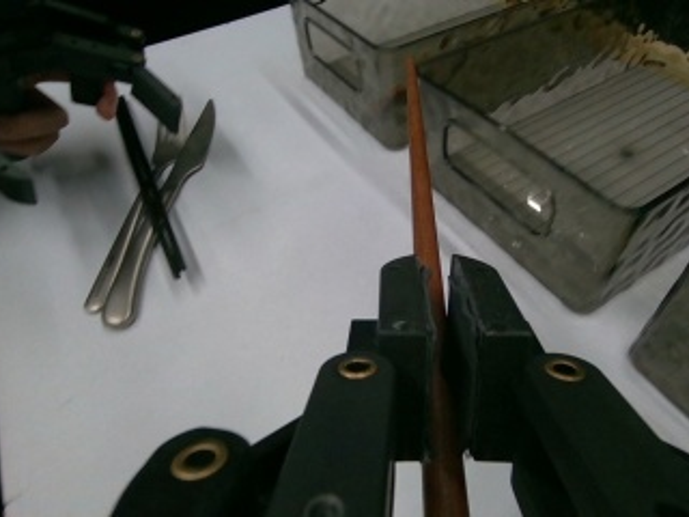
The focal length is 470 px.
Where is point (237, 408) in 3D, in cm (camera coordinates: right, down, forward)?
(-5.0, 7.2, 23.0)

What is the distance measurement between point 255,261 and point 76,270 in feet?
0.370

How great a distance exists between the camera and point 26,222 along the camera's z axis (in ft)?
1.118

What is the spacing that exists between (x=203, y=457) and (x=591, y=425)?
4.5 cm

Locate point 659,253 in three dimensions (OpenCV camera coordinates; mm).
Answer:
(165, -3, 229)

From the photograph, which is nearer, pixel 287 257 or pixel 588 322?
pixel 588 322

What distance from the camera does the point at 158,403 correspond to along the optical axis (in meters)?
0.237

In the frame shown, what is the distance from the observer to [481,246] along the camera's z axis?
272 millimetres

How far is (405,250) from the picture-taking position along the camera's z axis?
27.8cm

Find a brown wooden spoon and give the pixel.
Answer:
(420, 162)

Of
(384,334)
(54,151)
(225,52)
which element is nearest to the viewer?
(384,334)

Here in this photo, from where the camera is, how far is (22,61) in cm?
28.4

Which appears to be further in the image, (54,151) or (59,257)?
(54,151)

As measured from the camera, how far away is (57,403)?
9.68 inches

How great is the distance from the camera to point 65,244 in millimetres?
322

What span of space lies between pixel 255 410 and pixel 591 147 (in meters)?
0.279

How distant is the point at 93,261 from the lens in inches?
12.15

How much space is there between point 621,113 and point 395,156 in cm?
17.8
